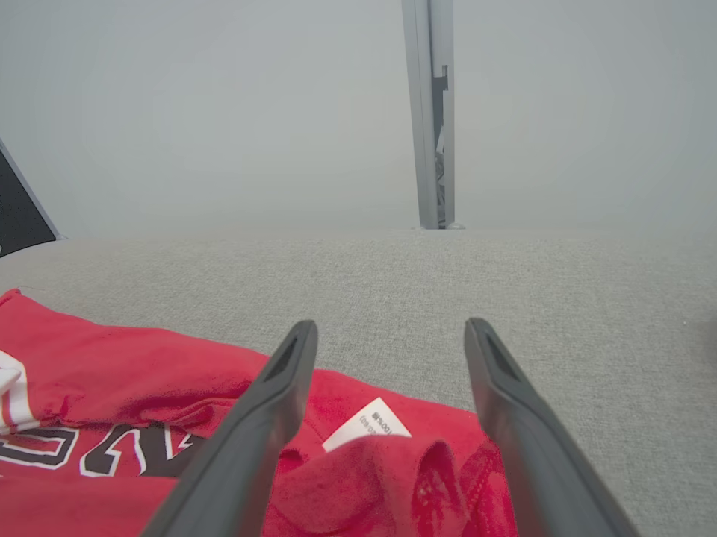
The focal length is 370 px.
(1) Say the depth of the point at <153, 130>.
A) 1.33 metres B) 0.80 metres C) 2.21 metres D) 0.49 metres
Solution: B
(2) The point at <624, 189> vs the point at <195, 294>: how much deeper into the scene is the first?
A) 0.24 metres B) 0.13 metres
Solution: A
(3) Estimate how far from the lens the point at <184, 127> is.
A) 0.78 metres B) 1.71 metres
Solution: A
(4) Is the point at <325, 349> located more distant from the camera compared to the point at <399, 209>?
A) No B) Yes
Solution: A
